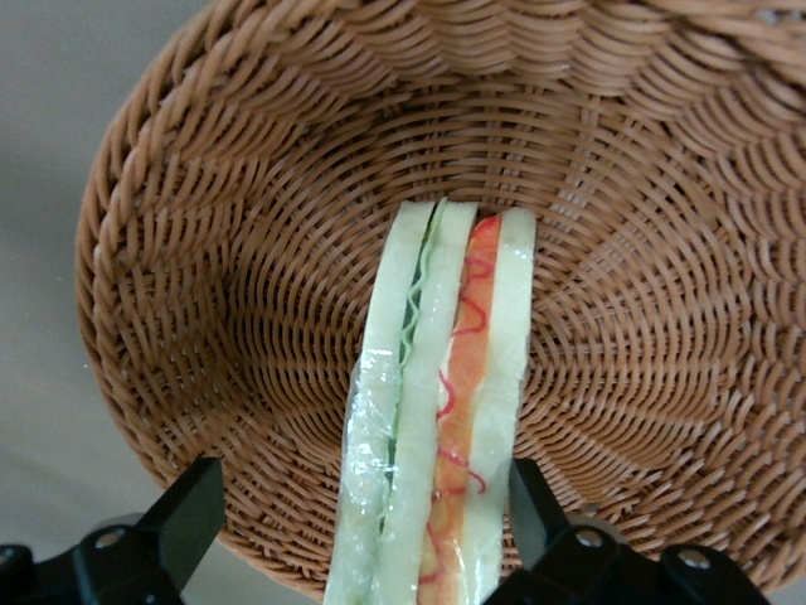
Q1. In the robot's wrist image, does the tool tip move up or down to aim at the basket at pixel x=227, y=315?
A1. up

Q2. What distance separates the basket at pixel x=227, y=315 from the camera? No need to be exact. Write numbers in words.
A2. two hundred twenty-two millimetres

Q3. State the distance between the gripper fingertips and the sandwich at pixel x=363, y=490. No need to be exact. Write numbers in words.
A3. eighteen millimetres

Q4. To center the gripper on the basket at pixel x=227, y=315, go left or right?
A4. left

